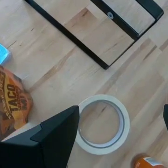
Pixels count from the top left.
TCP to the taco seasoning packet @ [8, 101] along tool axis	55 mm.
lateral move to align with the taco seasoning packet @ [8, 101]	119 mm to the left.
